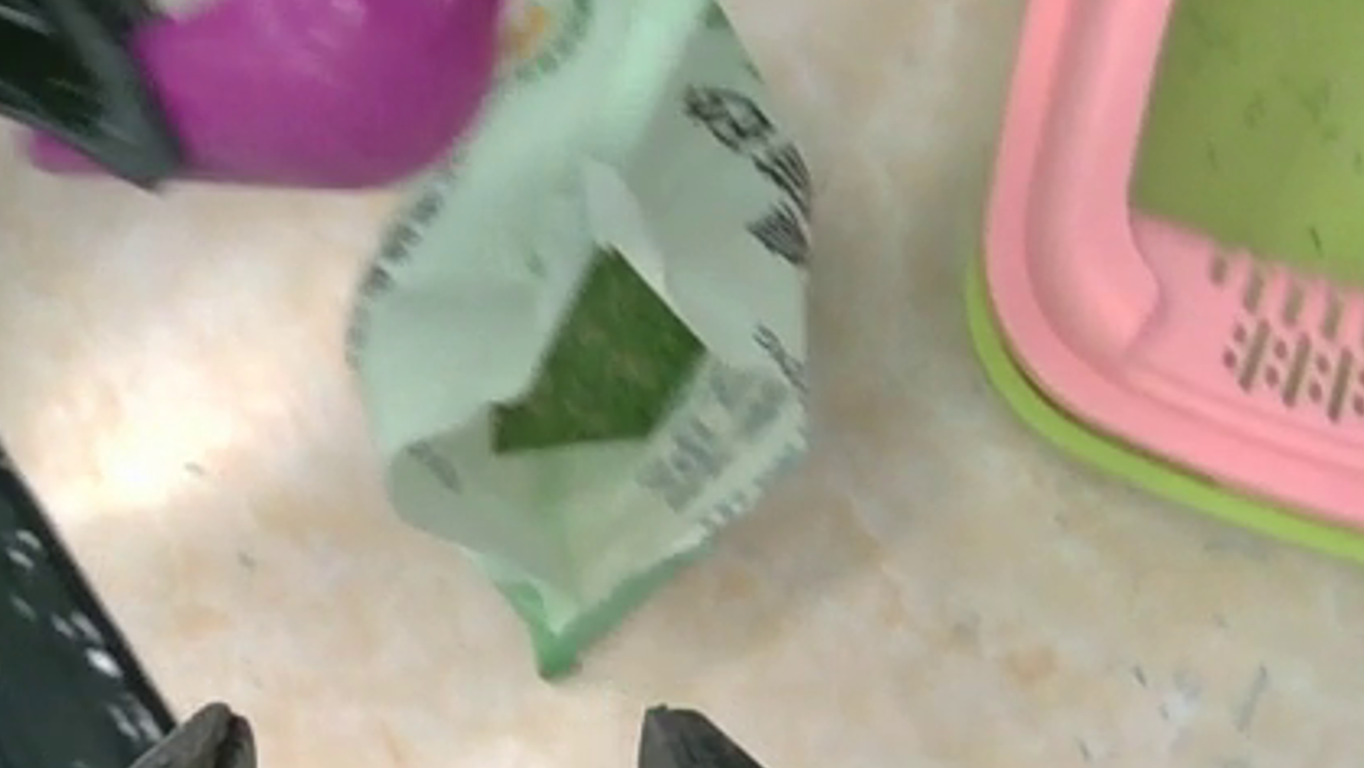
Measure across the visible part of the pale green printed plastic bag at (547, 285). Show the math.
Physical size: about 13.1 cm
Edges: (352, 322), (810, 236)
Size in pixels = sqrt((810 - 352)^2 + (322 - 236)^2) = 466 px
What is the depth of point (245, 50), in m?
0.25
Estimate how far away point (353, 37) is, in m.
0.24
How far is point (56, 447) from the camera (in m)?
0.59
